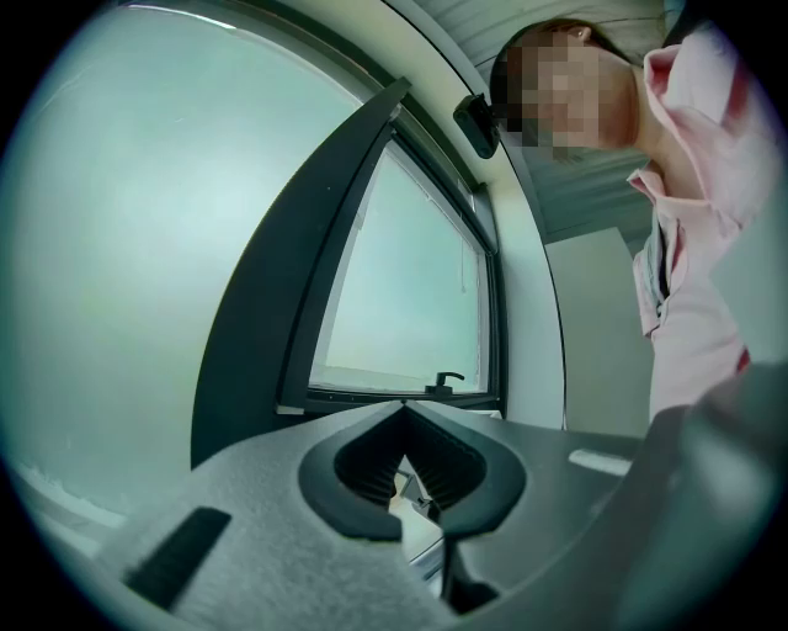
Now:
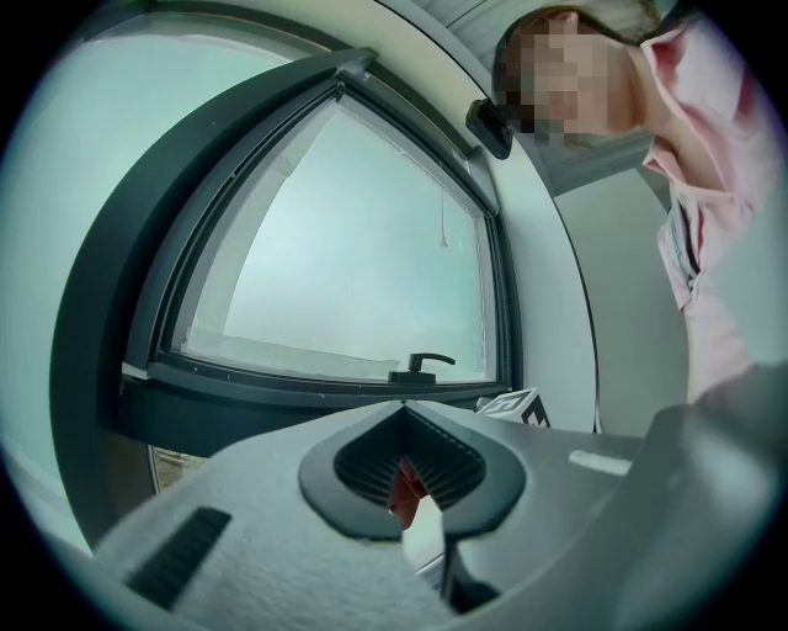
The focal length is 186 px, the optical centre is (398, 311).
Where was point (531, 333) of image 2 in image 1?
[515, 355]
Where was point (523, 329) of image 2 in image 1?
[510, 352]
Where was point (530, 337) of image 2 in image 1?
[514, 358]
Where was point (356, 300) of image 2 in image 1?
[406, 334]
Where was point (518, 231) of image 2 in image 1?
[512, 270]
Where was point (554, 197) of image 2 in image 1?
[544, 243]
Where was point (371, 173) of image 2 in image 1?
[411, 223]
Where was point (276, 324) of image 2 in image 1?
[361, 355]
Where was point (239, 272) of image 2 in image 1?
[335, 316]
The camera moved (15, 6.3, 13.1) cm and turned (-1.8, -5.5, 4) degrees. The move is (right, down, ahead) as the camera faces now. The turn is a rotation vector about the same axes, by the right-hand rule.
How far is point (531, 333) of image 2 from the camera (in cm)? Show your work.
In image 1: (515, 355)
Lens distortion: too large to triangulate
Depth by eye ≈ 60.1 cm
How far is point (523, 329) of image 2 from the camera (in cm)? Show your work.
In image 1: (510, 352)
Lens distortion: too large to triangulate
Depth by eye ≈ 62.3 cm
